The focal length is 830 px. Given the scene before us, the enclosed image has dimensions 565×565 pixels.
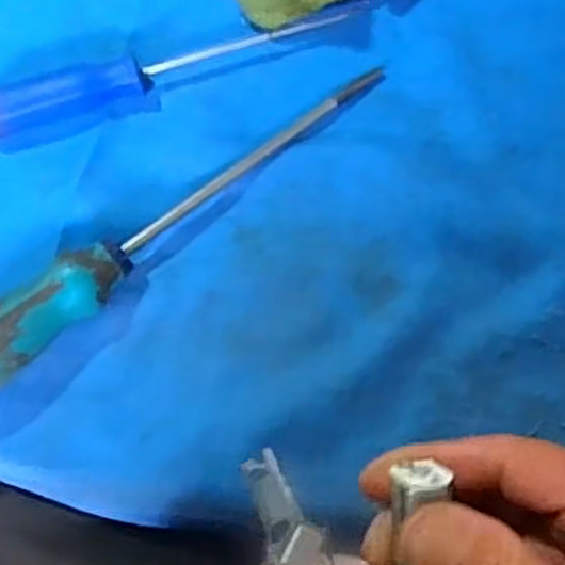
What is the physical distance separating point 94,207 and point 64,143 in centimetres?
3.5

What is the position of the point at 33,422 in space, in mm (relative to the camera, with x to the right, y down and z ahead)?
(-107, 61, 358)

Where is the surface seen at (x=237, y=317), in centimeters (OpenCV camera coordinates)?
(-2.0, 1.6, 36.3)

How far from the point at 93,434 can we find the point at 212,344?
64 millimetres

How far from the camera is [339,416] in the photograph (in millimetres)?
349

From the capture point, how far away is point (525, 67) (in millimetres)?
394

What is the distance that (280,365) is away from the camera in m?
0.36

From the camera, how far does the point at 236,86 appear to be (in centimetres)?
39.5

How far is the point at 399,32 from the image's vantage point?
398 millimetres

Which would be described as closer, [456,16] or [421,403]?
[421,403]

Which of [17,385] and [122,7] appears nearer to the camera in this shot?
[17,385]

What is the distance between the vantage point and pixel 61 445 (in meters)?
0.36

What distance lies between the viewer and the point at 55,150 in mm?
387

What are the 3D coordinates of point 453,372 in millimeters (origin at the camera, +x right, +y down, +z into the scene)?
(74, 39, 354)

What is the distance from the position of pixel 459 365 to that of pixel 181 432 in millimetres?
123

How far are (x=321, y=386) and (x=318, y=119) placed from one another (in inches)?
4.91

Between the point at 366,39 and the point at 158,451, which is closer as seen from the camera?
the point at 158,451

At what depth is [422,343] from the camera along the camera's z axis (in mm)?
357

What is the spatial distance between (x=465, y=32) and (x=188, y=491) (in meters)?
0.25

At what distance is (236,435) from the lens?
0.35m

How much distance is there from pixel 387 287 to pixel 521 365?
2.63 inches
